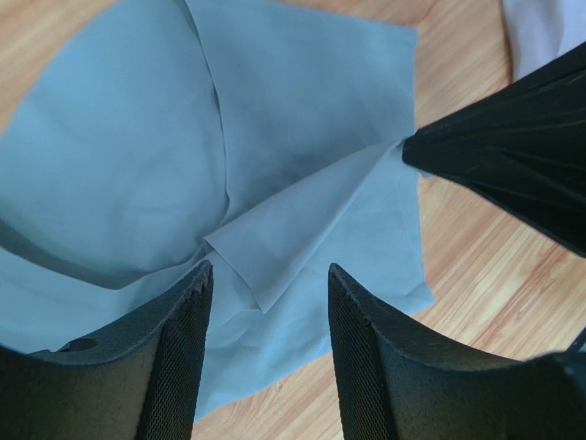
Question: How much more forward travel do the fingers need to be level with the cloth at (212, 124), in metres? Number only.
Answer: 0.074

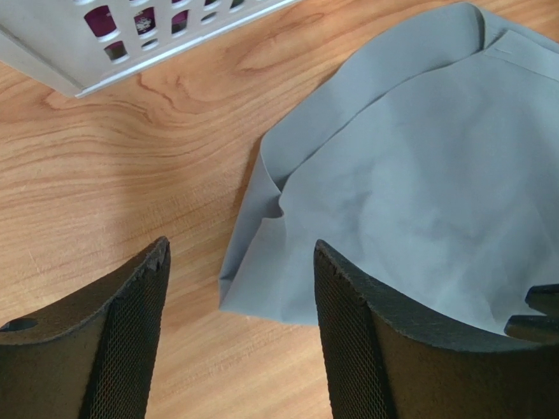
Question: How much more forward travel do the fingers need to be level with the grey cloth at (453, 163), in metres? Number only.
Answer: 0.068

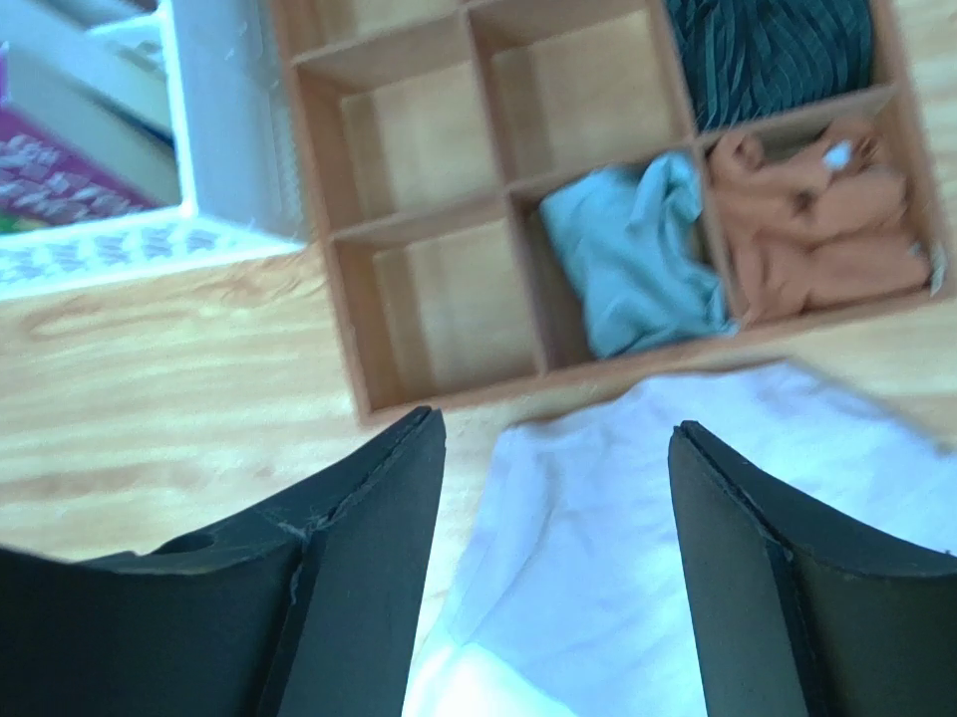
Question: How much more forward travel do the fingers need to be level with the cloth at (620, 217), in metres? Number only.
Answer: 0.146

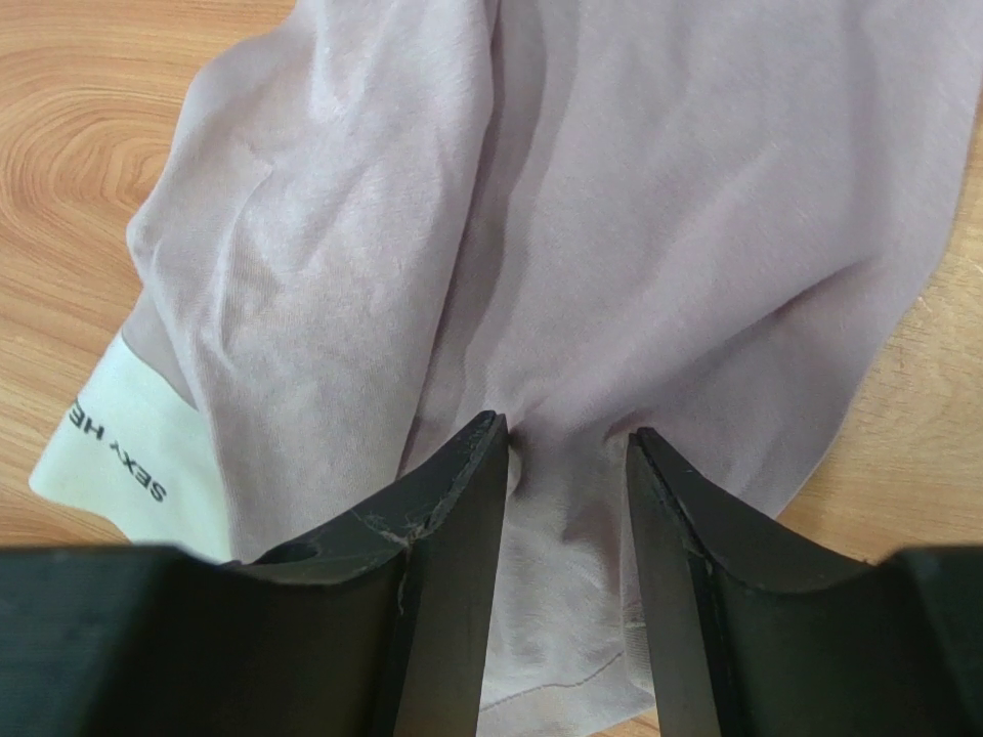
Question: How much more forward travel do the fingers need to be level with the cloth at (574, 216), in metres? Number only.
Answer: 0.036

